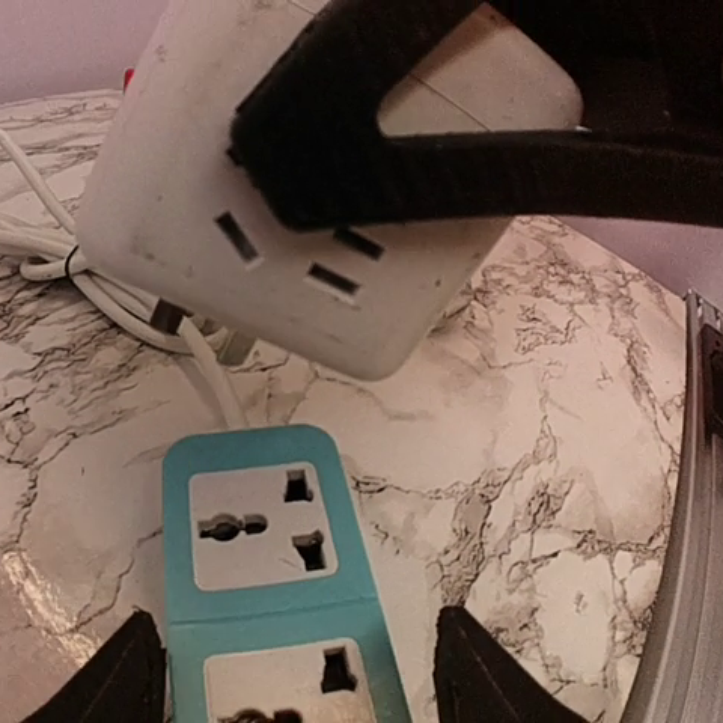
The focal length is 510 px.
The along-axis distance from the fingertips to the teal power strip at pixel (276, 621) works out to 0.7 cm.
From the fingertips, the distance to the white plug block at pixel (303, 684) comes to 1.2 cm.
